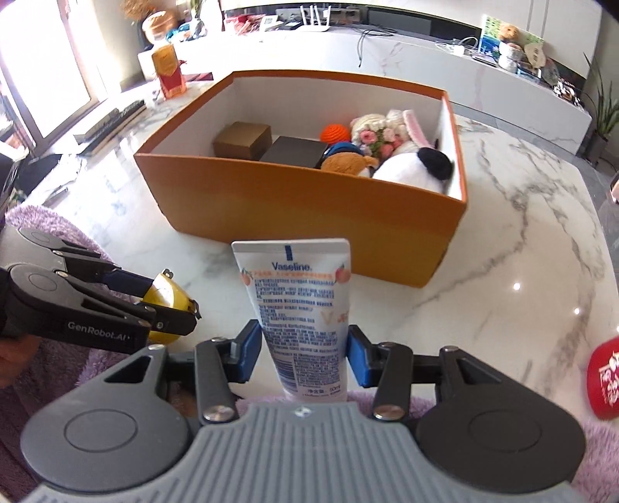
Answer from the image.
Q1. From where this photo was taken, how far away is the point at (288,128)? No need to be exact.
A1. 16 inches.

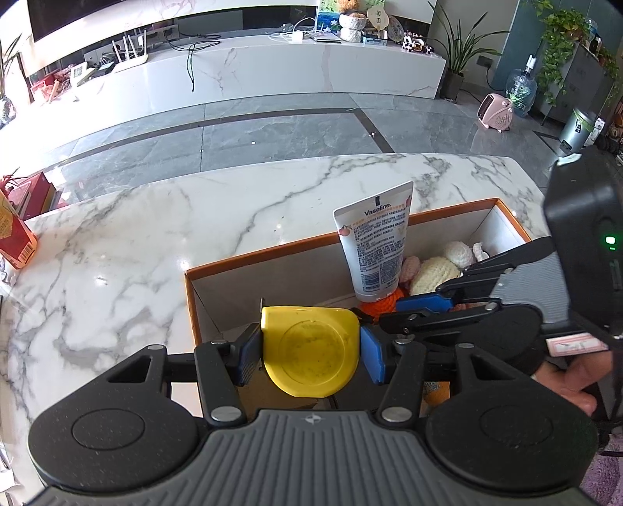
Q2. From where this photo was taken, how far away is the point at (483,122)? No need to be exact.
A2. 58 inches.

